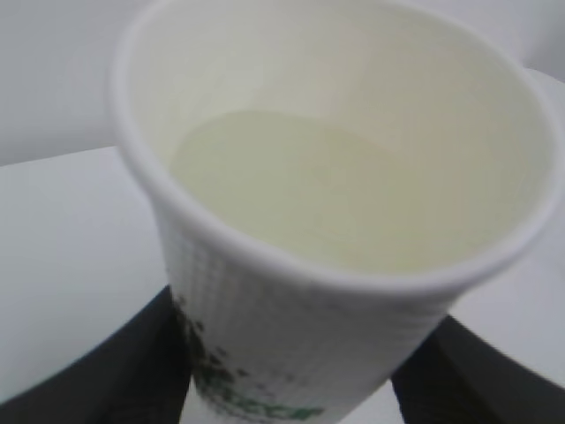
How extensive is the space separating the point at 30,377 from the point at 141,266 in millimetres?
74

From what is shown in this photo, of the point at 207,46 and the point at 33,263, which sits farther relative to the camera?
the point at 33,263

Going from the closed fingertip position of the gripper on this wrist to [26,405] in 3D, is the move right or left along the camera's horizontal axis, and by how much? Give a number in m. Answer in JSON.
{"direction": "left", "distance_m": 0.040}

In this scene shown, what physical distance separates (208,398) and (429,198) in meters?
0.076

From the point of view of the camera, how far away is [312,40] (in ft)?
0.363

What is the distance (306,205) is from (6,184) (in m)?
0.223

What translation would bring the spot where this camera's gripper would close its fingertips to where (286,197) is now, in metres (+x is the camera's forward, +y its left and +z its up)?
(0.018, 0.001, 0.032)

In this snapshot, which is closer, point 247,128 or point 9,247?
point 247,128

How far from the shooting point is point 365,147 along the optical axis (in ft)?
0.408

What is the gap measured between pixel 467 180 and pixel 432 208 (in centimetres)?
1.4

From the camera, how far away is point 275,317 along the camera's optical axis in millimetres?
65

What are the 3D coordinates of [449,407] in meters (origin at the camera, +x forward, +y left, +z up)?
(0.078, -0.030, -0.038)

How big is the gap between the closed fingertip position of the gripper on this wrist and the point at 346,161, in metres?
0.046

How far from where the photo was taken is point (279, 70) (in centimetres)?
11.5

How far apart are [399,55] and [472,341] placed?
0.221 feet

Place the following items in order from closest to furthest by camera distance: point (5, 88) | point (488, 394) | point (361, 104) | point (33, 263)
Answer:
point (488, 394), point (361, 104), point (33, 263), point (5, 88)

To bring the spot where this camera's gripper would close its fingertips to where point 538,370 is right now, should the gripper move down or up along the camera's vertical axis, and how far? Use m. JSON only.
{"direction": "down", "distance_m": 0.064}

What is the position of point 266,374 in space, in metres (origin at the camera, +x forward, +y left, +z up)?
(0.083, 0.003, -0.034)

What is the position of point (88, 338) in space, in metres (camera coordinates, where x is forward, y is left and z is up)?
(0.202, 0.090, -0.065)

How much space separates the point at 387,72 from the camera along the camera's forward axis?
0.111 m

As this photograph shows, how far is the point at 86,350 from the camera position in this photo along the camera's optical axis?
0.198m

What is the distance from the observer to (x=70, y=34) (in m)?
0.286

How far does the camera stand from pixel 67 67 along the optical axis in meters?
0.299

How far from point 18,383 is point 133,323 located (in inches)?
5.02

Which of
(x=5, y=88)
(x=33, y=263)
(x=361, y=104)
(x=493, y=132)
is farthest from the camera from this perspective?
(x=5, y=88)

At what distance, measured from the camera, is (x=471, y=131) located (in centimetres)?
9.8

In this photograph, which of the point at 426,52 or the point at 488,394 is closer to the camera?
the point at 488,394
